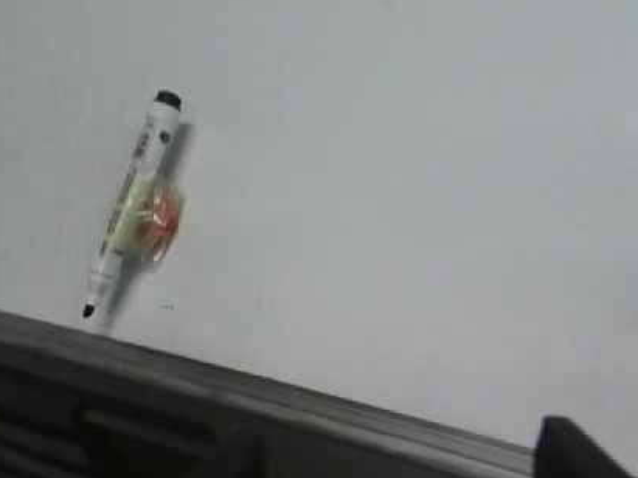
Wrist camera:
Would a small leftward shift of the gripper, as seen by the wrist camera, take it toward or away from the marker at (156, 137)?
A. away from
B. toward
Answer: B
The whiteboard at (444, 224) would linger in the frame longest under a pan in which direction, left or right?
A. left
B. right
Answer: B
